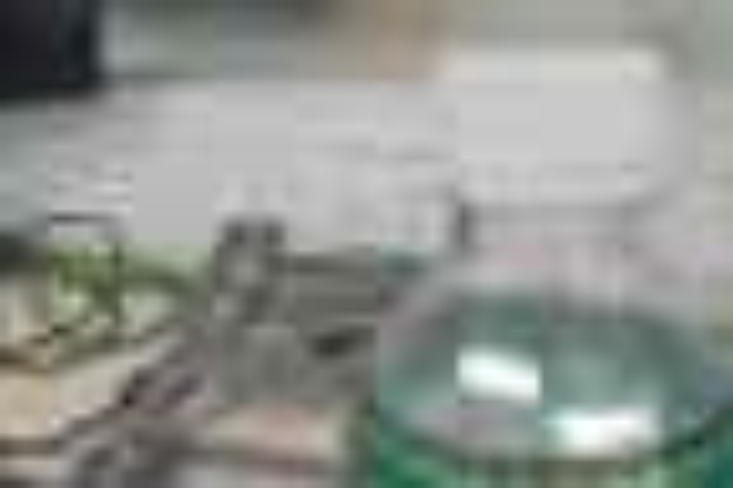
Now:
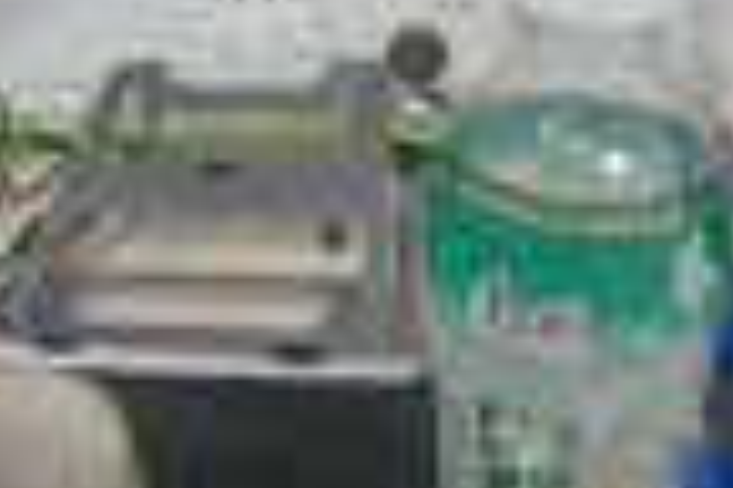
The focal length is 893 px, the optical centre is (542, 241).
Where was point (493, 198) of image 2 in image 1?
moved
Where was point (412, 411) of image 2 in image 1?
out of view
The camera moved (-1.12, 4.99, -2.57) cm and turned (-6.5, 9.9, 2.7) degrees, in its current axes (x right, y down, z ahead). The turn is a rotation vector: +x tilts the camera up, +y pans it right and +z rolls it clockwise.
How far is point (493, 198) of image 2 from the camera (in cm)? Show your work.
Same point in image 1: it moved, so can't triangulate
Depth by eye: about 14.5 cm
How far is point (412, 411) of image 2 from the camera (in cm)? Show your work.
Same point in image 1: out of view, so can't triangulate
Depth by eye: about 35.6 cm
